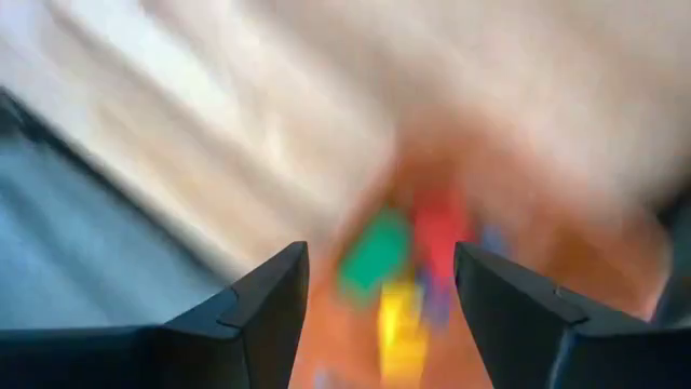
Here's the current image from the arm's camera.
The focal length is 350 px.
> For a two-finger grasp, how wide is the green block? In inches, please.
1.4 inches
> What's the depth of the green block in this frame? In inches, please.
9.8 inches
